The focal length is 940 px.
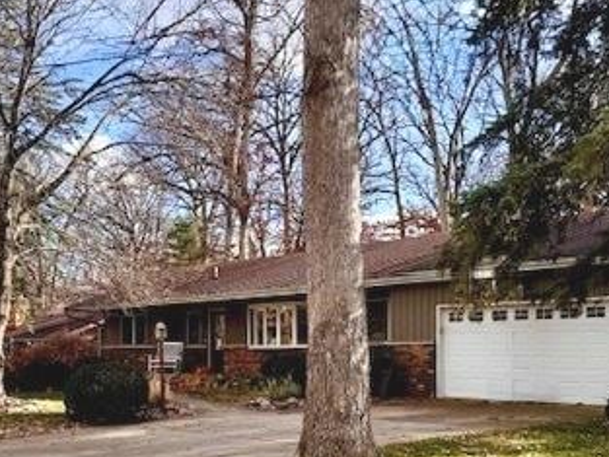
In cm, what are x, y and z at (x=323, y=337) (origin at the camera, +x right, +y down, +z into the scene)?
(18, 100, 864)

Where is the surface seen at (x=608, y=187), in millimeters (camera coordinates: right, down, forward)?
(3890, -519, 12236)

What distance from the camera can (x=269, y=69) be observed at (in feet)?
70.8

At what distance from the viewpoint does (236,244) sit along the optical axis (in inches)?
1454

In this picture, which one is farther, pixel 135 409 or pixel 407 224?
pixel 407 224

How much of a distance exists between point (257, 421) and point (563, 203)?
20.1 feet

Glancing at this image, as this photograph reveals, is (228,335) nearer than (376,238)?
Yes

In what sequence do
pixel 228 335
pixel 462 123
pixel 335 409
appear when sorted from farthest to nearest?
pixel 462 123 → pixel 228 335 → pixel 335 409

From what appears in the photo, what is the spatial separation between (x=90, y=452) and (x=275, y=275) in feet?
41.5

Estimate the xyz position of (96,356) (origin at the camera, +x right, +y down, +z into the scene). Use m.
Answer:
(-5.58, 3.45, 25.08)

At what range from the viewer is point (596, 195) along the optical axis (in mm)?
12190

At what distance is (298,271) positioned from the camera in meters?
23.5

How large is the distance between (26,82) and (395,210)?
2122cm

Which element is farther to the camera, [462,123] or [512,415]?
[462,123]

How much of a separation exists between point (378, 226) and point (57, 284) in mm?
20591

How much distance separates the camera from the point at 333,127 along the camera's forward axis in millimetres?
8754

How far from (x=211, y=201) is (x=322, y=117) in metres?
25.8

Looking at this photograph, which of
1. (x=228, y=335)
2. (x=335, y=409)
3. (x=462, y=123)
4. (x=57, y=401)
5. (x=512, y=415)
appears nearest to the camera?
(x=335, y=409)

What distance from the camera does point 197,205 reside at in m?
34.6

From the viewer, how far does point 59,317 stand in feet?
109

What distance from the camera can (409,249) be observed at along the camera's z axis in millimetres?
22270

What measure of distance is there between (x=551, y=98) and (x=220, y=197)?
17.9 meters

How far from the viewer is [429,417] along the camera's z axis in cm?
1518
